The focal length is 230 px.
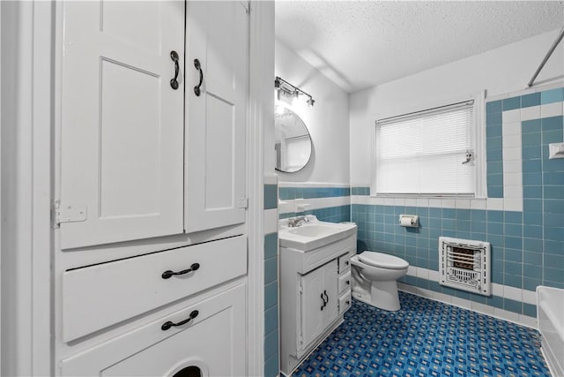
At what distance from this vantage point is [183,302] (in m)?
0.78

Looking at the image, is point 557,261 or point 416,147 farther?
point 416,147

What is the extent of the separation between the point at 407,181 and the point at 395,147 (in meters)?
0.41

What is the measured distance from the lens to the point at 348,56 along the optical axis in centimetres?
220

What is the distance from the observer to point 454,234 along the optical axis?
87.4 inches

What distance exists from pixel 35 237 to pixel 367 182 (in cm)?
280

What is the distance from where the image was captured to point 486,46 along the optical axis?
2.03m

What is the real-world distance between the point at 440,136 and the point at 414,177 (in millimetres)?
484

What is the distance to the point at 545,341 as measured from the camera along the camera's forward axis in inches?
59.1

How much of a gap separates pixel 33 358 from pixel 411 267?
2.81m

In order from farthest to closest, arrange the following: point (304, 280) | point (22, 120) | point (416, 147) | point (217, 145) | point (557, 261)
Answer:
point (416, 147) → point (557, 261) → point (304, 280) → point (217, 145) → point (22, 120)

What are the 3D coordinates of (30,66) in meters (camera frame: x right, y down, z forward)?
(-0.54, -0.26, 0.49)

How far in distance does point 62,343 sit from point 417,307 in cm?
258

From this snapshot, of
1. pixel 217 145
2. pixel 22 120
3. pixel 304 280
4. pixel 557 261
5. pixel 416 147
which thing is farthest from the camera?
pixel 416 147

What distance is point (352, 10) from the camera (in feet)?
5.37

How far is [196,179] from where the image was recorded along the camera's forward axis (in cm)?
77

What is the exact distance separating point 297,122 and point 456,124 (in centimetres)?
160

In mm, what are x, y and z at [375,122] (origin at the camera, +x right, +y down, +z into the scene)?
(1137, -801, 2734)

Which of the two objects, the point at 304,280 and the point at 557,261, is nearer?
the point at 304,280

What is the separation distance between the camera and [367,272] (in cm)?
213

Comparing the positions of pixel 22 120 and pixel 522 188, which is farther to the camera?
pixel 522 188

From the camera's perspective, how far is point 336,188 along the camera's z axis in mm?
2635

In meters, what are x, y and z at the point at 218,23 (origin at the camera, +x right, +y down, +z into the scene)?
(-0.24, -0.62, 0.85)
